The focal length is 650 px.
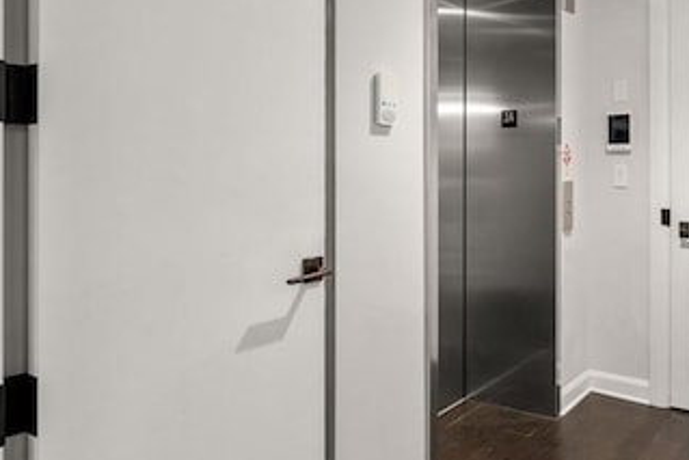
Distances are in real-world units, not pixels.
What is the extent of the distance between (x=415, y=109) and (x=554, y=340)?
1730mm

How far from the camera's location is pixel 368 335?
2.19m

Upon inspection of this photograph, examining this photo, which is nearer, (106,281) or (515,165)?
(106,281)

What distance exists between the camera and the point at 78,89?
1408 millimetres

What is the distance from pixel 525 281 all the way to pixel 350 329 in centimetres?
166

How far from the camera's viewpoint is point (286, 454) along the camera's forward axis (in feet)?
6.28

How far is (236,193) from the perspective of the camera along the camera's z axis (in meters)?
1.72

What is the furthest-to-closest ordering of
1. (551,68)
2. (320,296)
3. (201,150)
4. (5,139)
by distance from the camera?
(551,68) > (320,296) > (201,150) > (5,139)

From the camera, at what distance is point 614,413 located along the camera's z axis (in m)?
3.40

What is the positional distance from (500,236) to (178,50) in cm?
239

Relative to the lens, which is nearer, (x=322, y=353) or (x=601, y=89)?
(x=322, y=353)

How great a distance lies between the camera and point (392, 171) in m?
2.21

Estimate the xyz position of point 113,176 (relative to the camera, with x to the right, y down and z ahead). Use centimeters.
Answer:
(-47, -12, 147)

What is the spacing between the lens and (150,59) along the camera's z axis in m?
1.51

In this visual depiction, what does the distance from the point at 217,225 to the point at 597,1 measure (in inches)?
112

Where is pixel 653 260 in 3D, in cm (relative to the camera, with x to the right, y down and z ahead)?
(171, 17, 337)

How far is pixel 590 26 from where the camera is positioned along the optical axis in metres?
3.53

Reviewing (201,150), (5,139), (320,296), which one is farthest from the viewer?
(320,296)

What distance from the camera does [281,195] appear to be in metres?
1.83

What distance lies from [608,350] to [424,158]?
2038mm

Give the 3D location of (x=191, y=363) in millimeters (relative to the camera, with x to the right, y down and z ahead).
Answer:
(-344, 309, 1654)

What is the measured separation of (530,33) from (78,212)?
8.61 ft
